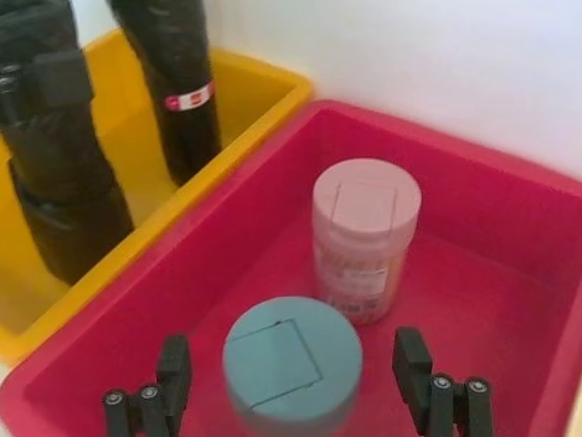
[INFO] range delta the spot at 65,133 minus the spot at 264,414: 6 cm
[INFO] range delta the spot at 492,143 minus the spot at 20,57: 10 cm
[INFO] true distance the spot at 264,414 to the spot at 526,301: 19 cm
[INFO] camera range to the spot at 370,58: 30 cm
